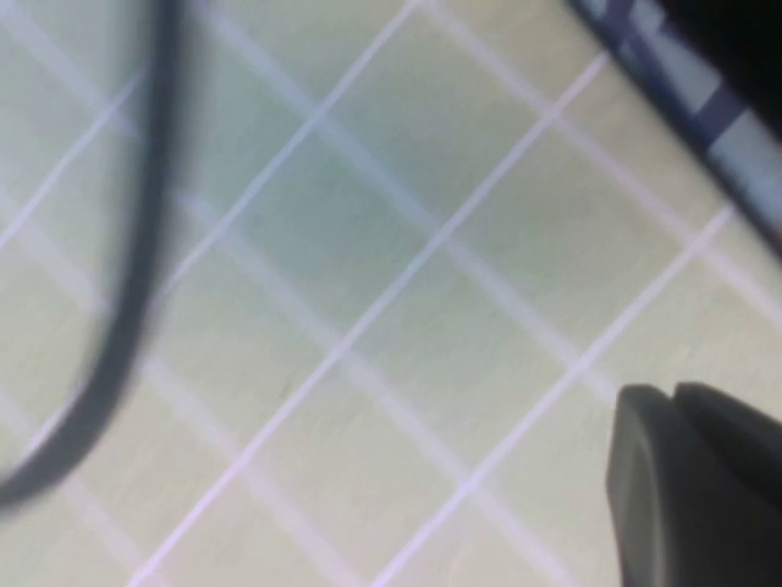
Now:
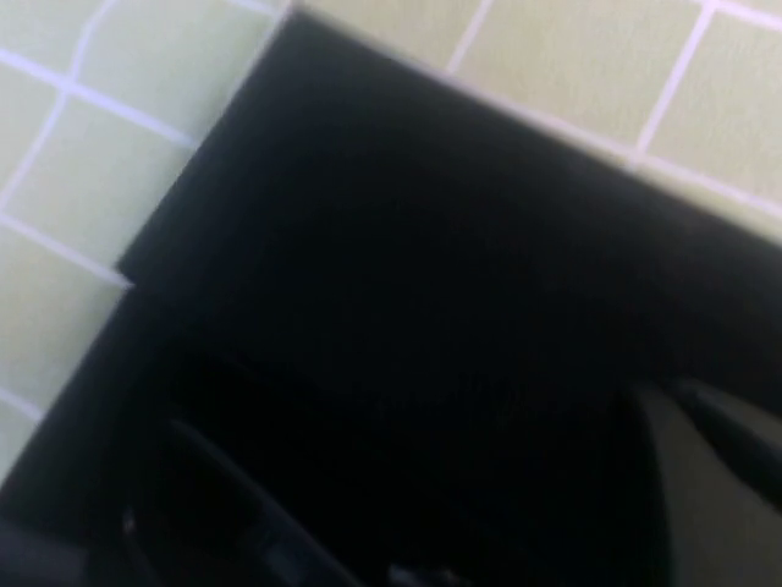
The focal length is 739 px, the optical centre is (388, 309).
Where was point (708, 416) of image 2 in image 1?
on the gripper
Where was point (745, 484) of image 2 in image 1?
on the gripper
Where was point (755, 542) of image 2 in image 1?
on the gripper
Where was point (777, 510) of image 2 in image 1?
on the gripper
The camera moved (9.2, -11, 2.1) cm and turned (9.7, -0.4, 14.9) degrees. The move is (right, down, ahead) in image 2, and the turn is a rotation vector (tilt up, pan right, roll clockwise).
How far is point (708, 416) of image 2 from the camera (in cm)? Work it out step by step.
In image 1: it moves with the camera, so can't triangulate
Depth by eye ≈ 10.3 cm
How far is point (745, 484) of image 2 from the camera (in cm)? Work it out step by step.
In image 1: it moves with the camera, so can't triangulate
Depth by eye ≈ 8.7 cm
